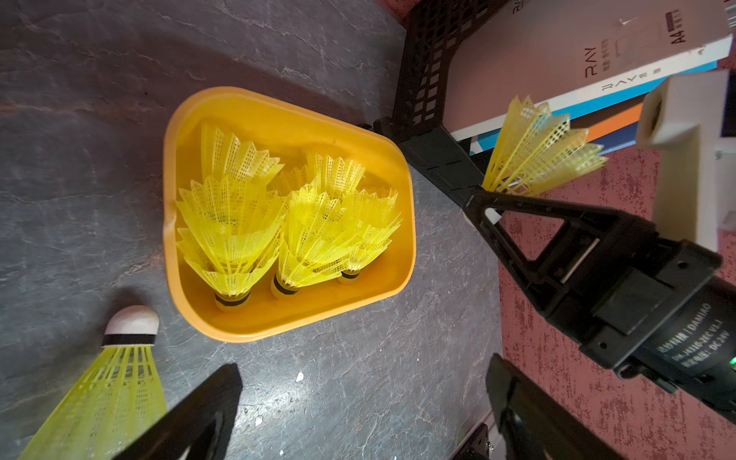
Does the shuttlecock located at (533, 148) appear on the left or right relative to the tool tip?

Easy: right.

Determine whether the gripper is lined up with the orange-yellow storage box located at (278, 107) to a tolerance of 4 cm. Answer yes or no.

no

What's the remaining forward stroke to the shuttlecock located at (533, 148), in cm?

It's 10 cm.

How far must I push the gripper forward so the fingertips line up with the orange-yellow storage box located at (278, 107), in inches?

6 in in the pointing direction.

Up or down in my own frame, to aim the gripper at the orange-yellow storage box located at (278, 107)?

Move the gripper up.

